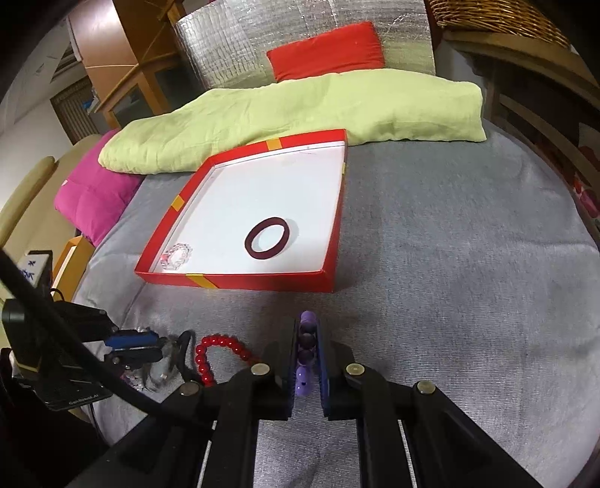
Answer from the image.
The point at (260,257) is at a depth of 22.3 cm.
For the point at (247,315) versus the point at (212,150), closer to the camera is the point at (247,315).
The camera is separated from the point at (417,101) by 25.0 cm.
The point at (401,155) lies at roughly 28.6 cm from the camera.
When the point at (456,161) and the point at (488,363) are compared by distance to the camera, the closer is the point at (488,363).
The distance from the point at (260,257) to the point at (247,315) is 5.9 cm.
